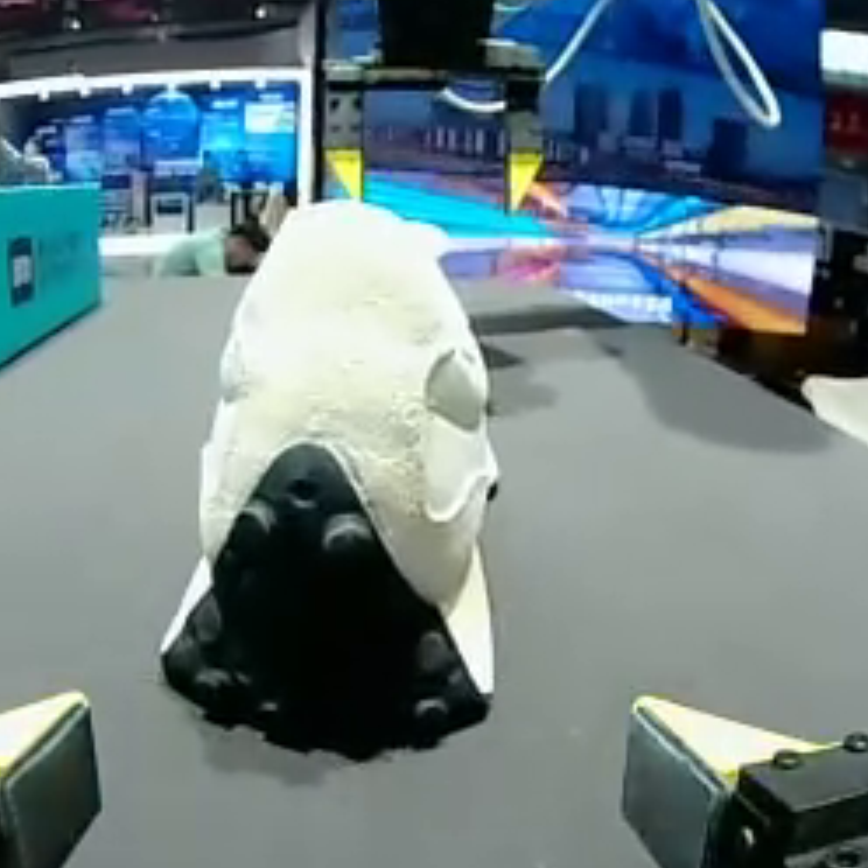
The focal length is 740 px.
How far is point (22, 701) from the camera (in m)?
0.179
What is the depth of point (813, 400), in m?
1.909
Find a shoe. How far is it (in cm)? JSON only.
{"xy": [344, 463], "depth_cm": 15.3}
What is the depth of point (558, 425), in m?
0.435
